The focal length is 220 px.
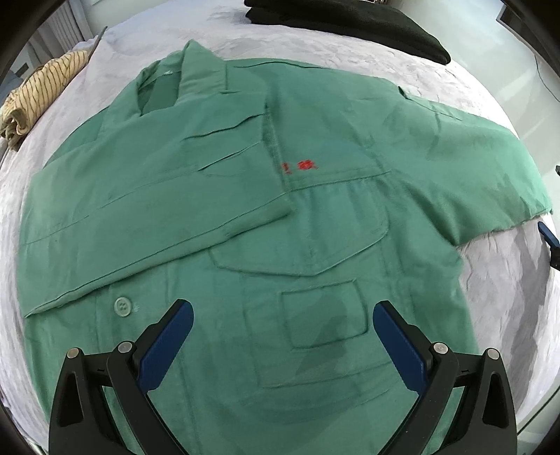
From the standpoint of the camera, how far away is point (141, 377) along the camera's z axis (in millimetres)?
55

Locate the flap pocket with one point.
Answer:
(304, 241)

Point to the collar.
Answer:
(189, 73)

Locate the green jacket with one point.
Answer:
(280, 195)

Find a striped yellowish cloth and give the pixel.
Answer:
(38, 94)

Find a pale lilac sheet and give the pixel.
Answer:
(507, 280)

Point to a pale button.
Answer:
(122,307)
